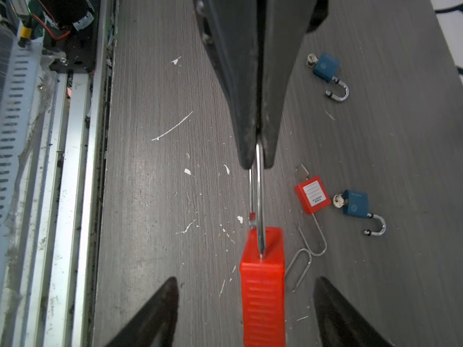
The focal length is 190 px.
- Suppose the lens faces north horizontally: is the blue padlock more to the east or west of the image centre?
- east
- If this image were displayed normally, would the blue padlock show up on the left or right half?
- right
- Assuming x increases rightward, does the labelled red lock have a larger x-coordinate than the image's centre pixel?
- yes
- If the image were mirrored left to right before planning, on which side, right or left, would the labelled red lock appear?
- left
